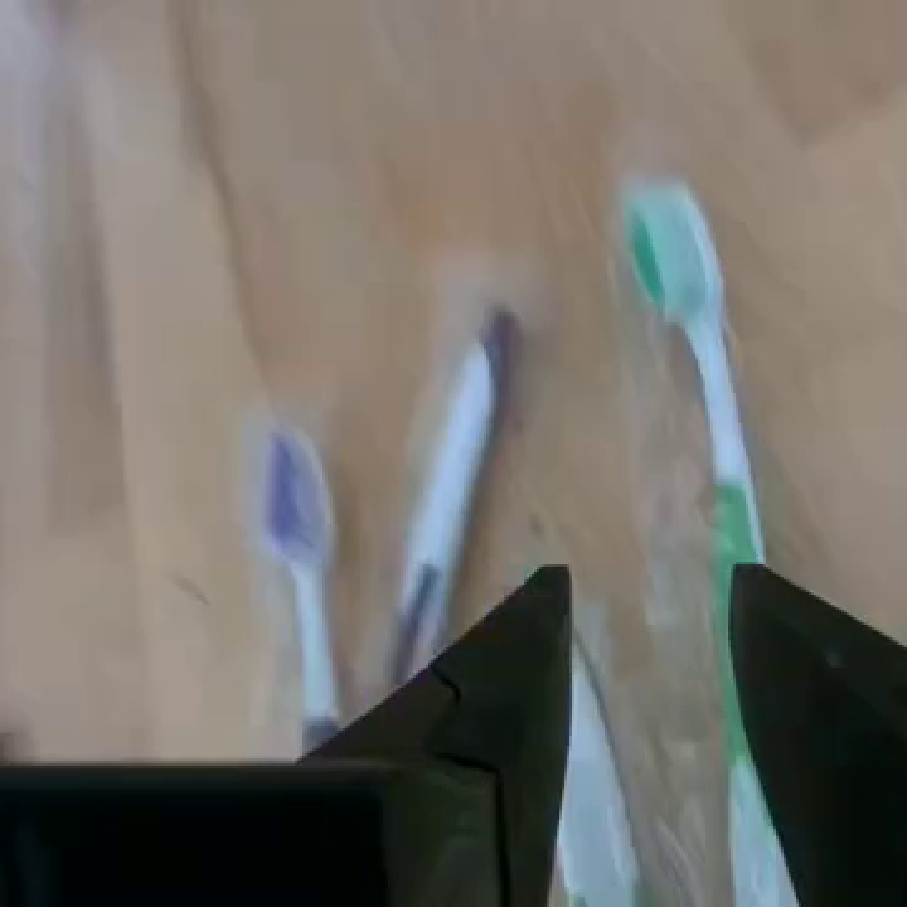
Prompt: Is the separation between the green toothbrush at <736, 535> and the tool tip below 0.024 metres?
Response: No.

